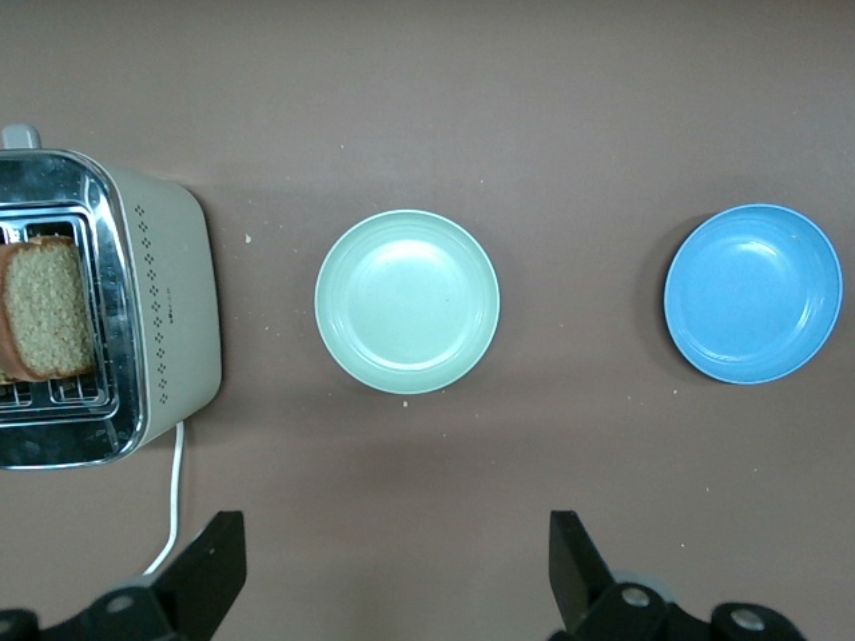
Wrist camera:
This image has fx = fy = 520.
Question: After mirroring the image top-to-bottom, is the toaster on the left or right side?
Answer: left

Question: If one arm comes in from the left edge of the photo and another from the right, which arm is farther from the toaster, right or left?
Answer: right

